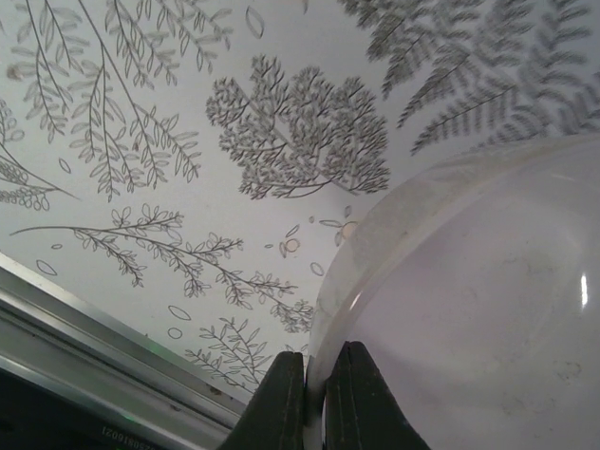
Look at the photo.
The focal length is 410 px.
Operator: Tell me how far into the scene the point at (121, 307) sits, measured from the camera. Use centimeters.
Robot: It's about 17.5 cm away.
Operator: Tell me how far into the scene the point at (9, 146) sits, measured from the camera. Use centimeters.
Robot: It's about 14.3 cm away.
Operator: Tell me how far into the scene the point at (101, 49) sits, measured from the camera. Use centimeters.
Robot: It's about 13.4 cm away.
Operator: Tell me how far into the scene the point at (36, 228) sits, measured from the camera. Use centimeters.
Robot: It's about 15.6 cm away.
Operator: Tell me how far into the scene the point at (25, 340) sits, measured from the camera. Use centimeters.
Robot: It's about 18.7 cm away.
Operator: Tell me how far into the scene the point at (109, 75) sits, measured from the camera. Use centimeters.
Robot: It's about 13.7 cm away.
